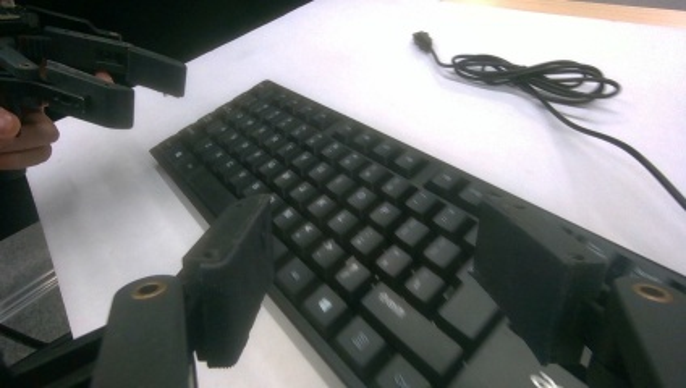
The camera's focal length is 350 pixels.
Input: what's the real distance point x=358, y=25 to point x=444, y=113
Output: 9.3 inches.
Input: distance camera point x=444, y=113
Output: 11.2 inches.
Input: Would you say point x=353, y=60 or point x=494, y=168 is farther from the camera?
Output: Point x=353, y=60.
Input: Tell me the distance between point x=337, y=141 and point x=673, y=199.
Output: 7.7 inches.
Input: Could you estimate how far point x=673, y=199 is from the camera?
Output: 7.3 inches.
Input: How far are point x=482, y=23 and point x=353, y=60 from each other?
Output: 6.0 inches.
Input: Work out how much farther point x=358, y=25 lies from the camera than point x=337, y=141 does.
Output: 7.8 inches.
